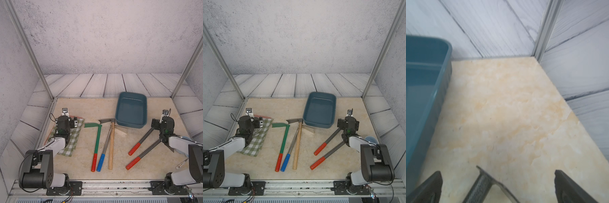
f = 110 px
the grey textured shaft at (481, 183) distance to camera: 14 centimetres
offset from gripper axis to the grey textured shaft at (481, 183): left by 2 centimetres; down by 5 centimetres
